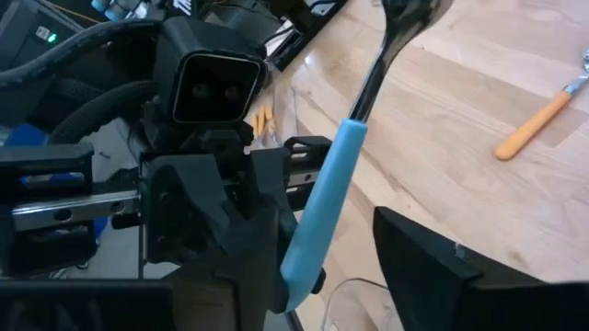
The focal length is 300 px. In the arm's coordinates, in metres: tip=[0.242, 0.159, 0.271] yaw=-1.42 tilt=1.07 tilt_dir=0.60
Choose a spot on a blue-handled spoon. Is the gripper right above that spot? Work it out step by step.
Blue-handled spoon: pixel (324, 198)
Spot straight below the gripper: (484, 301)
Gap right in the picture ~ 0.002 m
Gap up in the picture ~ 0.007 m
Picture right, in the arm's axes = (cos(yaw), sin(yaw)) = (cos(-1.42), sin(-1.42)) = (0.150, -0.989)
Picture up, in the arm's axes = (-sin(yaw), cos(yaw)) = (0.989, 0.150)
Move = gap right * picture right + gap up * picture up = 0.002 * (0.150, -0.989) + 0.007 * (0.989, 0.150) = (0.007, -0.001) m
Goal = tip + move = (0.242, 0.159) + (0.007, -0.001) = (0.249, 0.158) m
Distance to move = sqrt(0.007**2 + (-0.001)**2) = 0.007 m
Lined up (within 0.02 m)? 0.007 < 0.02, so yes
